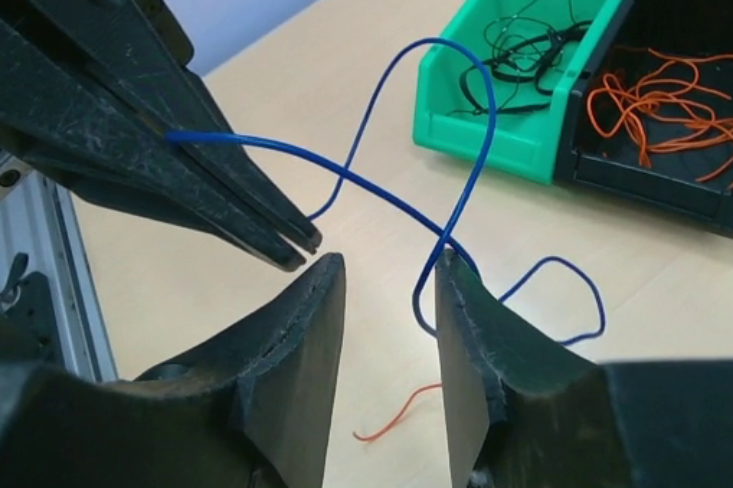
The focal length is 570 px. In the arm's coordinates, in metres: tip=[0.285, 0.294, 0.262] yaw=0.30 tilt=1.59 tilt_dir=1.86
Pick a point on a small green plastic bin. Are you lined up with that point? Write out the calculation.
Small green plastic bin: pixel (445, 127)
Going straight down, the gripper lands at: (518, 485)
Error right in the image ≈ -0.016 m
Error up in the image ≈ 0.242 m
Image right, in the arm's axes = (cos(yaw), sin(yaw)) = (cos(0.30), sin(0.30)) = (0.955, 0.296)
Image up, in the arm's axes = (-sin(yaw), cos(yaw)) = (-0.296, 0.955)
Move = error right × image right + error up × image up = -0.016 × (0.955, 0.296) + 0.242 × (-0.296, 0.955) = (-0.087, 0.226) m
Goal = tip + move = (0.285, 0.294) + (-0.087, 0.226) = (0.198, 0.520) m
Distance to move = √((-0.087)² + 0.226²) = 0.242 m
Lined up (within 0.02 m)? 0.242 ≥ 0.02, so no
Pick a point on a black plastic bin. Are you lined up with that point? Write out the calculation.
Black plastic bin: pixel (680, 12)
Going straight down, the gripper lands at: (518, 485)
Error right in the image ≈ 0.174 m
Error up in the image ≈ 0.301 m
Image right, in the arm's axes = (cos(yaw), sin(yaw)) = (cos(0.30), sin(0.30)) = (0.955, 0.296)
Image up, in the arm's axes = (-sin(yaw), cos(yaw)) = (-0.296, 0.955)
Move = error right × image right + error up × image up = 0.174 × (0.955, 0.296) + 0.301 × (-0.296, 0.955) = (0.077, 0.339) m
Goal = tip + move = (0.285, 0.294) + (0.077, 0.339) = (0.362, 0.633) m
Distance to move = √(0.077² + 0.339²) = 0.348 m
Lined up (within 0.02 m)? 0.348 ≥ 0.02, so no
